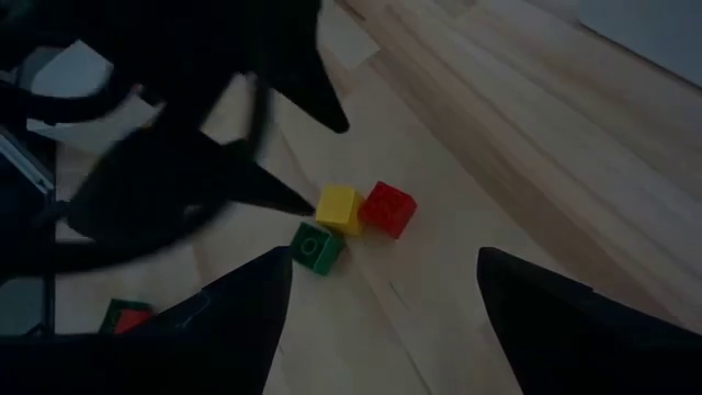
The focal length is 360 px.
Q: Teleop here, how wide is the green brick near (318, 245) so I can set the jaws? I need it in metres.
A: About 0.038 metres
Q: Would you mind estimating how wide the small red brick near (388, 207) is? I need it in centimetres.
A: About 3.5 centimetres
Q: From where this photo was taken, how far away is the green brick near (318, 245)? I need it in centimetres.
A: About 27.7 centimetres
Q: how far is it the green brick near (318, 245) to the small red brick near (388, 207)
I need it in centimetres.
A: About 6.2 centimetres
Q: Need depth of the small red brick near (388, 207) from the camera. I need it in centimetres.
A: About 26.7 centimetres
